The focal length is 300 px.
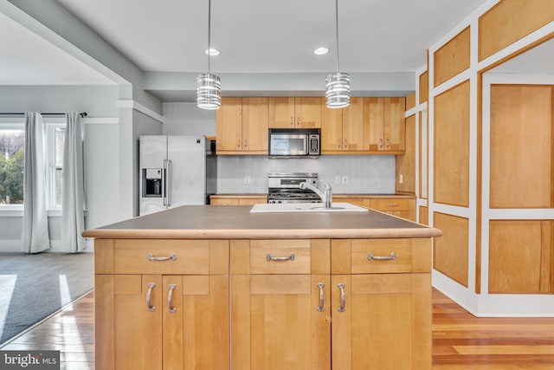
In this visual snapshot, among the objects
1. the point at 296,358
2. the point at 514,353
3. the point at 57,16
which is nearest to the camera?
the point at 296,358

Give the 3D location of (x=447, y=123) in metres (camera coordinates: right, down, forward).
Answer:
(1.65, -0.60, 2.95)

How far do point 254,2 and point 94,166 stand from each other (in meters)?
3.56

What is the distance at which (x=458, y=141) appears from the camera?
276 cm

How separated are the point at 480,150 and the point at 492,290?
1.16 meters

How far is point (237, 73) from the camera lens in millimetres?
4043

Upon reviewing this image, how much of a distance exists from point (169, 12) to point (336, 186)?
3185mm

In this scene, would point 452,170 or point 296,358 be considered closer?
point 296,358

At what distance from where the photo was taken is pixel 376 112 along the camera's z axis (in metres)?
4.34

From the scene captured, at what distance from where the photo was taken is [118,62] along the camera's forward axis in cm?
340

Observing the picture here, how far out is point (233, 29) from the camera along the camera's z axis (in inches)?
114

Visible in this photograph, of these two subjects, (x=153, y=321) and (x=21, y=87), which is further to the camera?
(x=21, y=87)

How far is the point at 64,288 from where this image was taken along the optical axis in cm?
312

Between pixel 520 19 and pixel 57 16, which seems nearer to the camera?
pixel 520 19

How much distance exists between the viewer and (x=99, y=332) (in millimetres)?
1348

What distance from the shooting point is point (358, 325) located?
1355mm

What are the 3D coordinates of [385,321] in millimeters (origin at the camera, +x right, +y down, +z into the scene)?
(485, 606, 1356)

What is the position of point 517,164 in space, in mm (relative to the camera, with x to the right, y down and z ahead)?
(2002, -173, 2533)

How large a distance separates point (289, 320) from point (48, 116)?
16.3 feet

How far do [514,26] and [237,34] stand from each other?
227 cm

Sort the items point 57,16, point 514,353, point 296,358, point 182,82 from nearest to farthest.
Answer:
point 296,358 < point 514,353 < point 57,16 < point 182,82

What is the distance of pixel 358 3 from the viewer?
98.6 inches

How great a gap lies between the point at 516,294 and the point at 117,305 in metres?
2.95
